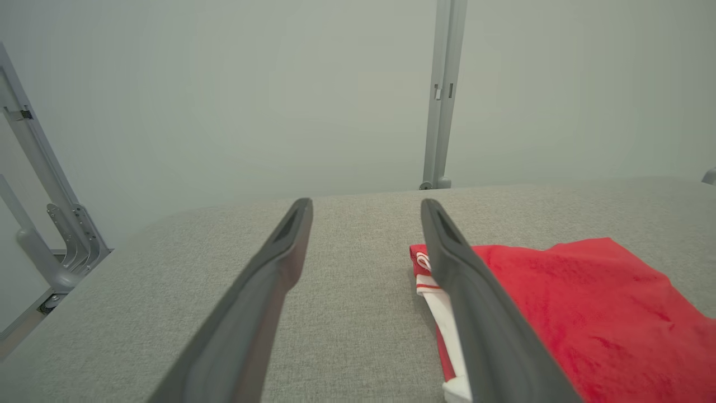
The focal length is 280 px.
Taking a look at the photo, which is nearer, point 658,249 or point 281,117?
point 658,249

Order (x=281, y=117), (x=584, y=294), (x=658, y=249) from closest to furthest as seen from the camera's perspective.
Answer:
(x=584, y=294) < (x=658, y=249) < (x=281, y=117)

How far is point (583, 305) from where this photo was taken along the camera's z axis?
213 millimetres

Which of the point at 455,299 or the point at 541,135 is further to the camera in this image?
the point at 541,135

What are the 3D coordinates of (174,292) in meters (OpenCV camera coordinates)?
(-0.196, 0.107, 0.282)

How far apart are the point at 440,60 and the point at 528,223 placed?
1.503 feet

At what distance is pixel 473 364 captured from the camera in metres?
0.062

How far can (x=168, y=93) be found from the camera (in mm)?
630

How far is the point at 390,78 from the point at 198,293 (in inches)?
23.08

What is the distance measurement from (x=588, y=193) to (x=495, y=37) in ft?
1.383

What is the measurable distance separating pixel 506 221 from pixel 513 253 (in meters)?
0.129

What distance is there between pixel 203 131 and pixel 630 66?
3.667 feet

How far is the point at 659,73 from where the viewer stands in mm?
703

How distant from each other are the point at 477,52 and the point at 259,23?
50.6 cm

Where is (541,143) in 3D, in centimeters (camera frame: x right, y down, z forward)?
(51.8, -13.7, 77.2)

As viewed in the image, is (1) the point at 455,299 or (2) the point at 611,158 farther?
(2) the point at 611,158

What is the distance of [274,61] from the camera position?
620 mm

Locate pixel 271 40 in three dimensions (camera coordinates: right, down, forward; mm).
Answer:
(-195, -334, 601)

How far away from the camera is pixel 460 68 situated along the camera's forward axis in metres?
0.668

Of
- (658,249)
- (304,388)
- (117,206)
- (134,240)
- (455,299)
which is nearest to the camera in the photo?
(455,299)

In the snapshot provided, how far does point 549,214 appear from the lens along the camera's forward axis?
1.255ft

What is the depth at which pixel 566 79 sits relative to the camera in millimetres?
695

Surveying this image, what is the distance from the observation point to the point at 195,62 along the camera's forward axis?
0.607 meters
